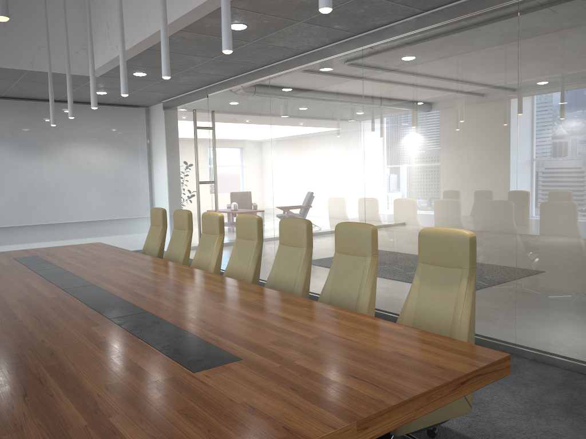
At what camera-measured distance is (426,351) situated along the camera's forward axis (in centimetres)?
252

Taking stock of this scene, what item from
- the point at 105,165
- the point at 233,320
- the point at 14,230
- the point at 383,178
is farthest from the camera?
the point at 105,165

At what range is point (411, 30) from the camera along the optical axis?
18.3 ft

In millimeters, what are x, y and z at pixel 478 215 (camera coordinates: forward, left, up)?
(5138, -1874, 38)

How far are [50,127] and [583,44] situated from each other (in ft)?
31.5

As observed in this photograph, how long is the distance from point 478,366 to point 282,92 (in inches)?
234

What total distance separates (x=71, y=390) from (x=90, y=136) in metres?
9.65

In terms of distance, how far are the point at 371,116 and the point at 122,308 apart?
3890 millimetres

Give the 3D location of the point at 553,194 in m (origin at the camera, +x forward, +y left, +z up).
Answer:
(4.53, -2.32, 0.22)

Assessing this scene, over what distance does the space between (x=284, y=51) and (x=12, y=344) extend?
208 inches

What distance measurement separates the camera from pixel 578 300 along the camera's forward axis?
4.42 meters

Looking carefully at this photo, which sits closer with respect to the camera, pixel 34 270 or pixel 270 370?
pixel 270 370

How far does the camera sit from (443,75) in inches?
210

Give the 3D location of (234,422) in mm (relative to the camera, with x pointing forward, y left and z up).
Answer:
(1847, 211, -738)

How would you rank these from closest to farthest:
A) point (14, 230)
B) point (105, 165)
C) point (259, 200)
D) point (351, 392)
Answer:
1. point (351, 392)
2. point (259, 200)
3. point (14, 230)
4. point (105, 165)

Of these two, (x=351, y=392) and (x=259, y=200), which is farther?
(x=259, y=200)

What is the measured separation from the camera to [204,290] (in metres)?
4.06

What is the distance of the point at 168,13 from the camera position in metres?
5.53

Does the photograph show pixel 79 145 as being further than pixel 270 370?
Yes

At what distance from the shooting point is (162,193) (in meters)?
11.4

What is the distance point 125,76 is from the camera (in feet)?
16.3

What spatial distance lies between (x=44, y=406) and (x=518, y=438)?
116 inches

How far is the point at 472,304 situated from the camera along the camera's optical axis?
10.8ft
